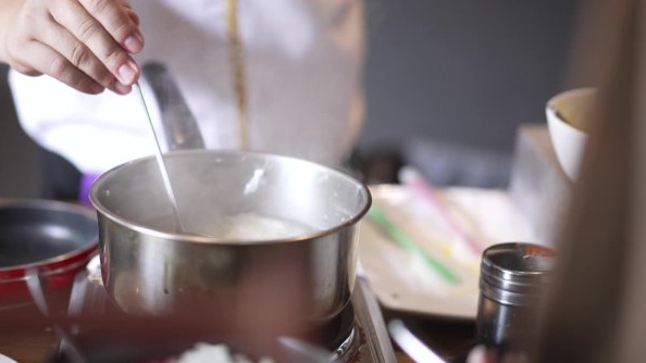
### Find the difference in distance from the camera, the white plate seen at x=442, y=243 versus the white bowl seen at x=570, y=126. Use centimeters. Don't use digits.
thirty-four centimetres

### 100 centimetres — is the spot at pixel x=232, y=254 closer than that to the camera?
yes

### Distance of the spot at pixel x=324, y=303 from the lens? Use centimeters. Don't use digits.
seventy centimetres

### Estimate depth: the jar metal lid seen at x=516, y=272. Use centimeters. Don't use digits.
seventy-one centimetres

